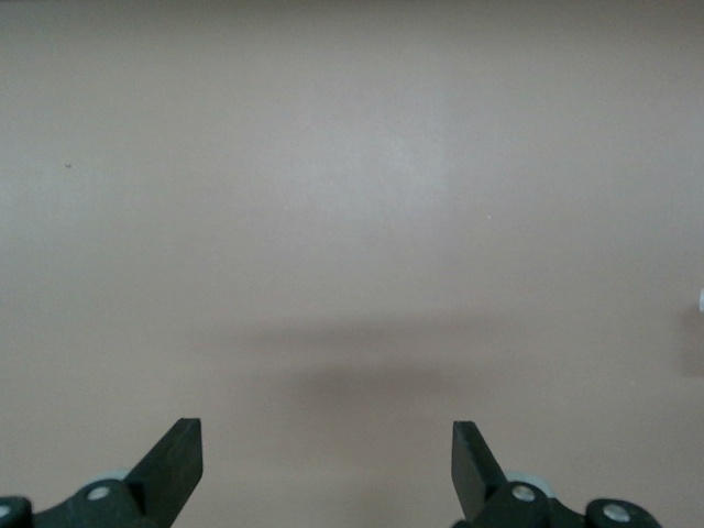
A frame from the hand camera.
Prompt: the depth at pixel (x=649, y=243)?
[A] 26.8 cm
[B] 56.9 cm
Response: [B] 56.9 cm

Prompt: the depth at pixel (x=345, y=480)?
[A] 35.5 cm
[B] 61.7 cm
Response: [B] 61.7 cm

Prompt: the depth at pixel (x=608, y=353)?
[A] 58.5 cm
[B] 88.6 cm
Response: [A] 58.5 cm

Prompt: the depth at pixel (x=495, y=264)?
[A] 58.0 cm
[B] 102.8 cm
[C] 32.7 cm
Response: [A] 58.0 cm

Prompt: the depth at pixel (x=468, y=261)?
[A] 58.1 cm
[B] 109.2 cm
[C] 30.9 cm
[D] 205.3 cm
Response: [A] 58.1 cm

Prompt: the depth at pixel (x=99, y=286)?
[A] 60.4 cm
[B] 159.6 cm
[C] 98.2 cm
Response: [A] 60.4 cm

